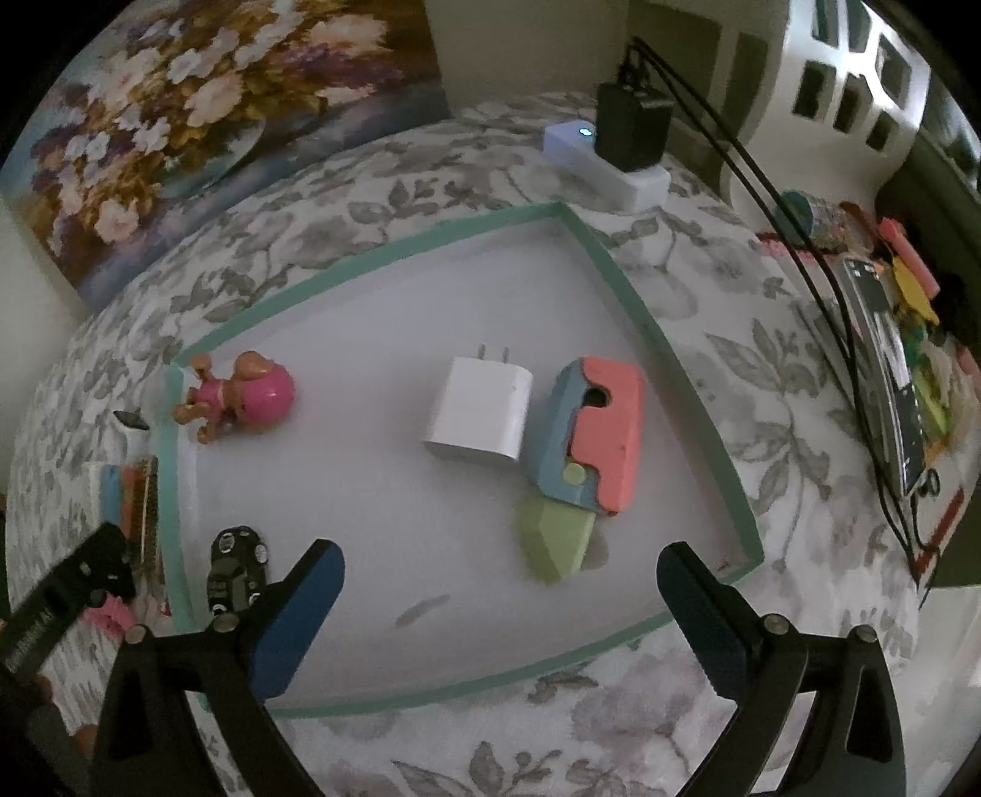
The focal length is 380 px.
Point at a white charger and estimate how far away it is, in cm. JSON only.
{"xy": [482, 408], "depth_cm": 15.8}
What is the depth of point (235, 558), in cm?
14.8
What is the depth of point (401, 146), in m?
0.297
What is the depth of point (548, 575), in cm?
14.9
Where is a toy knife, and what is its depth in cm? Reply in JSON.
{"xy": [589, 454], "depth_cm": 15.4}
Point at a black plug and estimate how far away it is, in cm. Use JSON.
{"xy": [614, 154], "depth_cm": 21.1}
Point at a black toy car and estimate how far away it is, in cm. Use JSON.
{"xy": [236, 568], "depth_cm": 14.4}
